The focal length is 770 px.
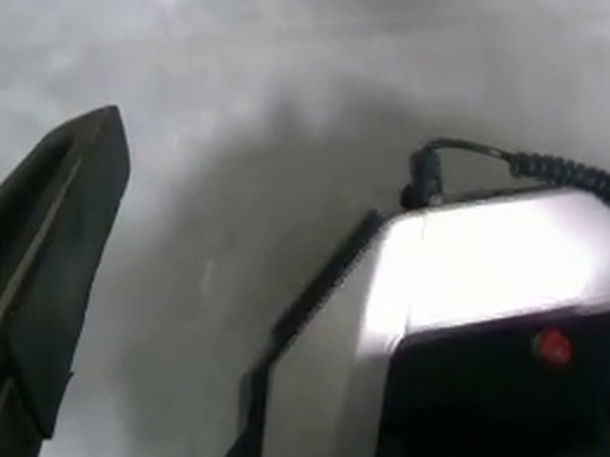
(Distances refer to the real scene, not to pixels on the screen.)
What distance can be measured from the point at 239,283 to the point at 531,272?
324mm

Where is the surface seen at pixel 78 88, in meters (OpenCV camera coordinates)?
(-0.222, -0.140, 0.769)

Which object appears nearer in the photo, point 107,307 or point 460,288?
point 460,288

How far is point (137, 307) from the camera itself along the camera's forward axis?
793 mm

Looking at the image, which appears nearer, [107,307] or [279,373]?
[279,373]

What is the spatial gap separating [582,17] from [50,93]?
0.587 metres

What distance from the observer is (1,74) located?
754 millimetres

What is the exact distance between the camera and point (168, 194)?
2.606 ft

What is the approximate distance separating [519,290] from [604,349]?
0.088 metres

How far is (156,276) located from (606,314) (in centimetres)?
43.1

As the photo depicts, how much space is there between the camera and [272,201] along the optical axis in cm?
80.3

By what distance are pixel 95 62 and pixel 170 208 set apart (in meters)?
0.163

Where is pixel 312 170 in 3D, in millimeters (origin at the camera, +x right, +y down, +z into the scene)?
(8, -62, 810)

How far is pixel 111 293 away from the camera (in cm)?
78.8

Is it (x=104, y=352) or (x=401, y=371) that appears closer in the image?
(x=401, y=371)

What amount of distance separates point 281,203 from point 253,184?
3.5 centimetres

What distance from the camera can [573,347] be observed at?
592 mm

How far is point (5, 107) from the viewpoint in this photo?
2.480 ft

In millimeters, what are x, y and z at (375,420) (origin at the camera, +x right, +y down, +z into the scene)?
(49, 131, 543)

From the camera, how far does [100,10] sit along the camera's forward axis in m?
0.772

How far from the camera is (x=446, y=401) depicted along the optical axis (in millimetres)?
567
